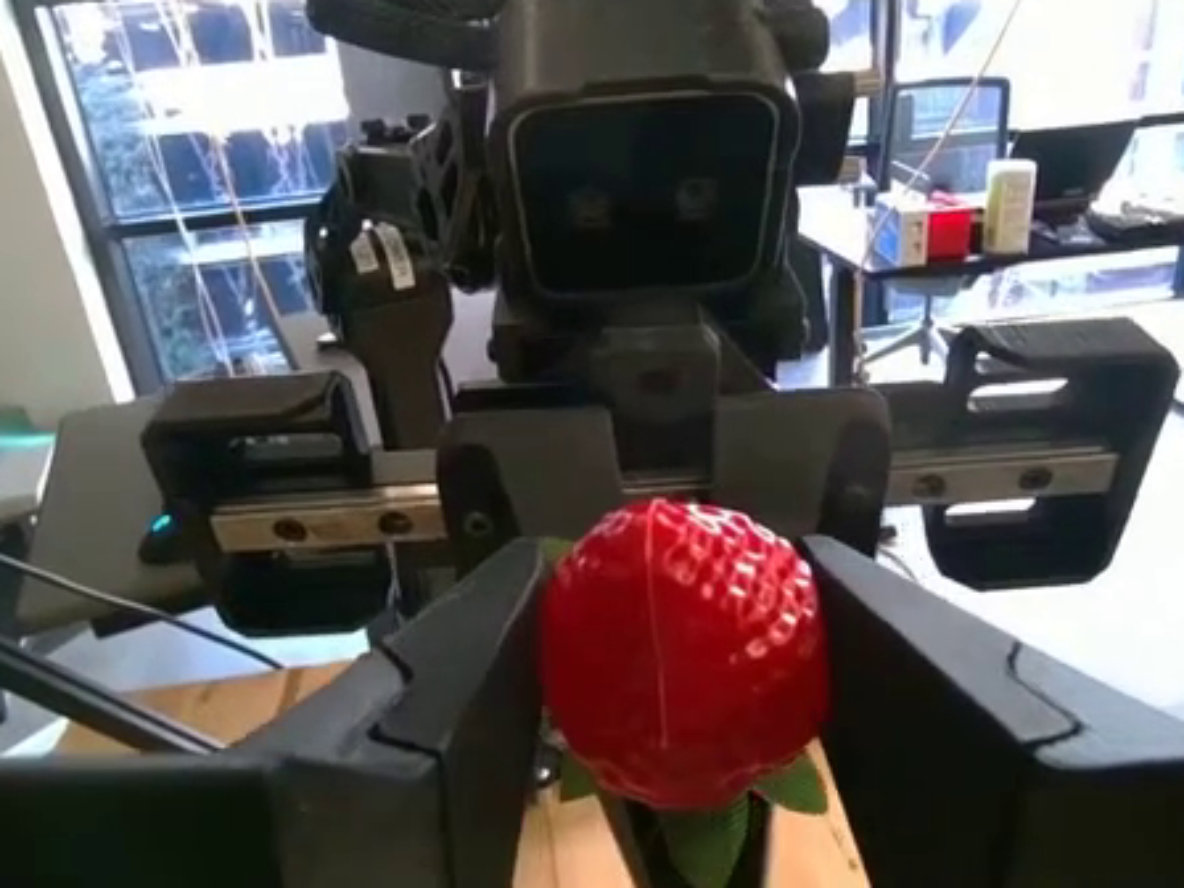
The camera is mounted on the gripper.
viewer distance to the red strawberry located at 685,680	8.0 centimetres.
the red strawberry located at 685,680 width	2.9 centimetres.
